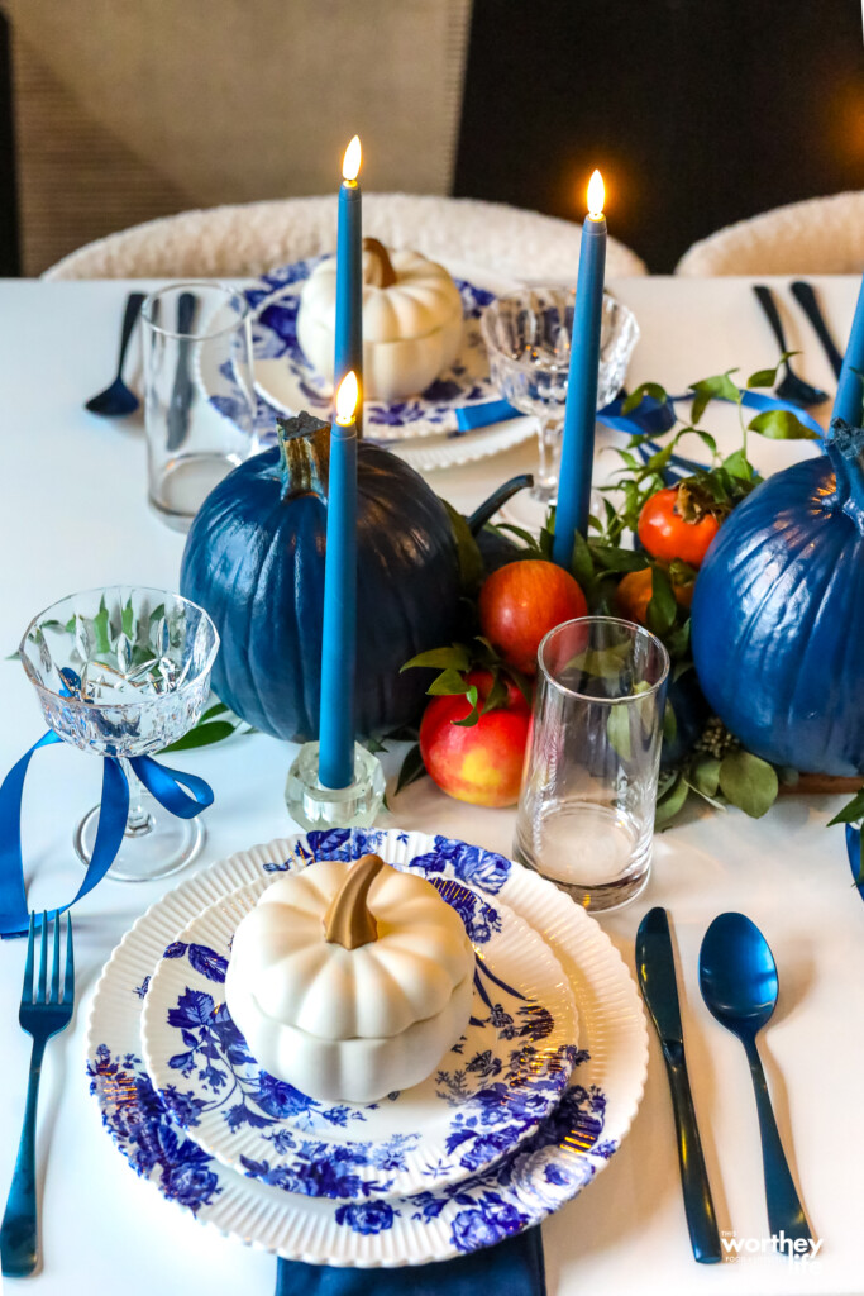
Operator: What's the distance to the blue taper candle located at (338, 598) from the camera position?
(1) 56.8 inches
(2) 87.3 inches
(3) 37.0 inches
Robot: (3)
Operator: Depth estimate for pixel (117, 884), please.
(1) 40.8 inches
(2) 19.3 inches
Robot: (1)
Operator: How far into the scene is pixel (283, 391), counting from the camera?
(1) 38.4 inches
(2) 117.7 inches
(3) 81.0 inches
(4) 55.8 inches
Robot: (4)
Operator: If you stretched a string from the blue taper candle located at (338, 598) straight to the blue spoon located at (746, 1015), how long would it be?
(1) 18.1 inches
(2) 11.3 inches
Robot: (2)
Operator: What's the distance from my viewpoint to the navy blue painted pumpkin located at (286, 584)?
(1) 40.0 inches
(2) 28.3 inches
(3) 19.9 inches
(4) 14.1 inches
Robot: (1)
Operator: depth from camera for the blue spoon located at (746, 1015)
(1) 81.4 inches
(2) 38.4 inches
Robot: (2)
